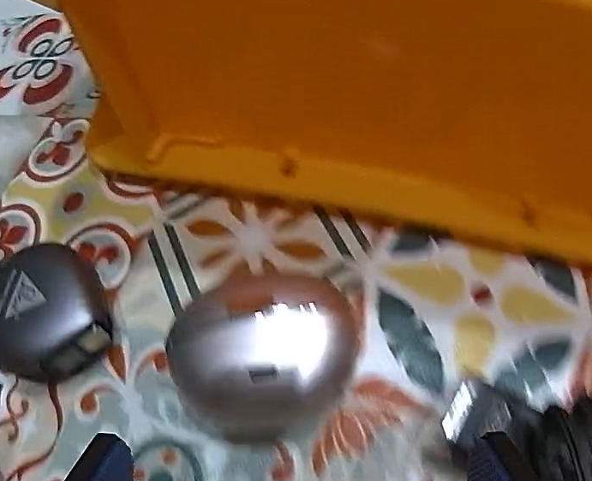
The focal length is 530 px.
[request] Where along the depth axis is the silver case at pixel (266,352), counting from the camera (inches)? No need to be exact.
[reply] Around 6 in.
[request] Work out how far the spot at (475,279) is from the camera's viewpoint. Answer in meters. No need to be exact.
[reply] Roughly 0.19 m from the viewpoint.
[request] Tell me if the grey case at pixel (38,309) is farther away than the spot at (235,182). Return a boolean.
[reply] false
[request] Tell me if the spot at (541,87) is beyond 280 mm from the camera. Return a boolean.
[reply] false
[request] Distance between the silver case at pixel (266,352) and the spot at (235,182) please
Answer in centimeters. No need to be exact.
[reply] Looks like 8 cm.
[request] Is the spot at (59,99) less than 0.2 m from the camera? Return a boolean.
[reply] false
